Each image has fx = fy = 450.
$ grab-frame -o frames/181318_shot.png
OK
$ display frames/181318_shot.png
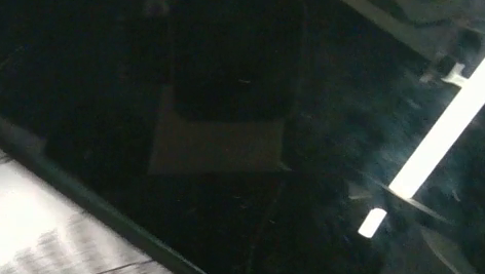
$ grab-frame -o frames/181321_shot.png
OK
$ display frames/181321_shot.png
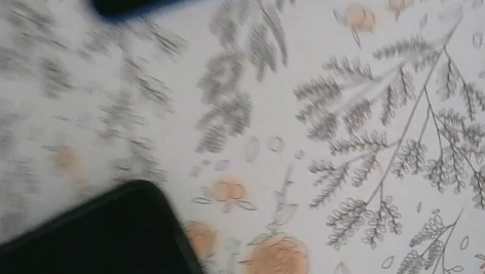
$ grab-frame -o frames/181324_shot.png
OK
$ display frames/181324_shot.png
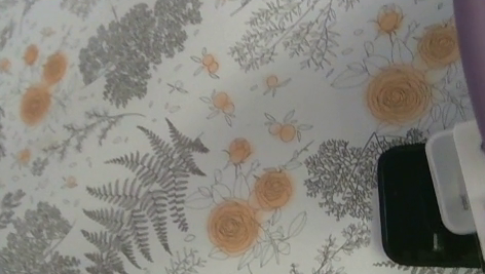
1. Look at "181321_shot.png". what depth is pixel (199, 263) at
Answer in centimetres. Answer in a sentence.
The distance between the lens and pixel (199, 263) is 19.3 cm.
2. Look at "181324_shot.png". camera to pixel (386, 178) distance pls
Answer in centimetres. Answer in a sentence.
The distance between the camera and pixel (386, 178) comes out to 28.5 cm.
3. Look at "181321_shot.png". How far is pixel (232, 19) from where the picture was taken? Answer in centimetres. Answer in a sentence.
The range from the camera to pixel (232, 19) is 20.6 cm.
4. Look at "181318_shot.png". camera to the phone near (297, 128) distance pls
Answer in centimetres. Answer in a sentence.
The distance between the lens and the phone near (297, 128) is 8.3 cm.
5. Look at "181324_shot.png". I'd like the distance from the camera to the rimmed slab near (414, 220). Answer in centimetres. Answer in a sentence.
The estimated depth of the rimmed slab near (414, 220) from the camera is 27.6 cm.
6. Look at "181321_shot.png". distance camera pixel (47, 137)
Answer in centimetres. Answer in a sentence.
The distance between the camera and pixel (47, 137) comes out to 19.2 cm.
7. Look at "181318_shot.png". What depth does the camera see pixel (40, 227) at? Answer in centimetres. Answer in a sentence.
The camera sees pixel (40, 227) at a depth of 8.8 cm.
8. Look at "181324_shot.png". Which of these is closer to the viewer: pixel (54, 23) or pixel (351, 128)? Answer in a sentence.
Between pixel (54, 23) and pixel (351, 128), the lens is nearest to pixel (351, 128).
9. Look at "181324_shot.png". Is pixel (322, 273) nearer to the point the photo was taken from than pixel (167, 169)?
Yep
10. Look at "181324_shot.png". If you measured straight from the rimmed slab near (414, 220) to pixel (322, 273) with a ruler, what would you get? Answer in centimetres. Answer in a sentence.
The rimmed slab near (414, 220) and pixel (322, 273) are 6.9 cm apart.
